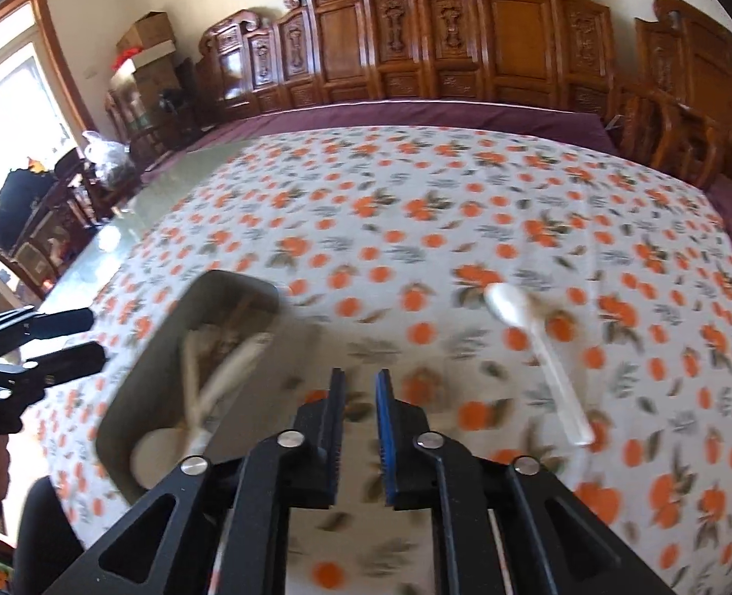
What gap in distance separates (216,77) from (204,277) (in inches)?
70.83

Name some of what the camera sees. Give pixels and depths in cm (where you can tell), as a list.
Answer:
- tray (124, 412): 20.2 cm
- clear plastic spoon (539, 346)

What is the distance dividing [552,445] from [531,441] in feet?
0.052

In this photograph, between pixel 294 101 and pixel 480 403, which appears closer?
pixel 480 403

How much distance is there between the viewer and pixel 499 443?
177 mm

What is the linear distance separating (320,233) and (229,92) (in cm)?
165.8

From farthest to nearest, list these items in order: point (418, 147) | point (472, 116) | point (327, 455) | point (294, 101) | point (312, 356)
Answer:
point (294, 101) > point (472, 116) > point (418, 147) > point (312, 356) > point (327, 455)

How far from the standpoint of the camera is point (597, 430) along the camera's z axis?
160 millimetres

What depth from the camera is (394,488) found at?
0.064 metres

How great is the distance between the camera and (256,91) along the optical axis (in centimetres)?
129.9

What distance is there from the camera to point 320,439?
0.080 meters

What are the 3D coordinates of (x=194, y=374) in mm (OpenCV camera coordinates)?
(-146, 65, 231)

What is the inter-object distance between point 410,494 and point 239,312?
272mm

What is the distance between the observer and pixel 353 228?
0.347 m

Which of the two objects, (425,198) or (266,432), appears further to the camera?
(425,198)

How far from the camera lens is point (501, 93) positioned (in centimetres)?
85.8

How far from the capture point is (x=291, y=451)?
0.070 m

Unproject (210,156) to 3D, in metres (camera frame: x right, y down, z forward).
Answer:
(-0.413, -0.379, 0.702)
